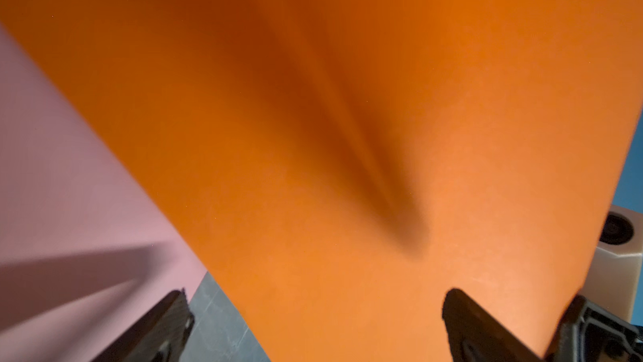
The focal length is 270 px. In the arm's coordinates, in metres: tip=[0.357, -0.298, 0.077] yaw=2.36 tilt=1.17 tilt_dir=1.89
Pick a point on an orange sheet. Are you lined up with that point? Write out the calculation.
Orange sheet: at (364, 94)
Spot straight below the gripper: (240, 261)
Error right in the picture ≈ 0.048 m
Error up in the picture ≈ 0.051 m
Picture right, in the arm's axes = (cos(yaw), sin(yaw)) = (cos(2.36), sin(2.36)) = (-0.710, 0.704)
Picture up, in the arm's axes = (-sin(yaw), cos(yaw)) = (-0.704, -0.710)
Move = error right · picture right + error up · picture up = 0.048 · (-0.710, 0.704) + 0.051 · (-0.704, -0.710) = (-0.070, -0.002) m
Goal = tip + move = (0.357, -0.298) + (-0.070, -0.002) = (0.287, -0.300) m
Distance to move = √((-0.070)² + (-0.002)²) = 0.070 m
Lined up (within 0.02 m)? 0.070 ≥ 0.02, so no
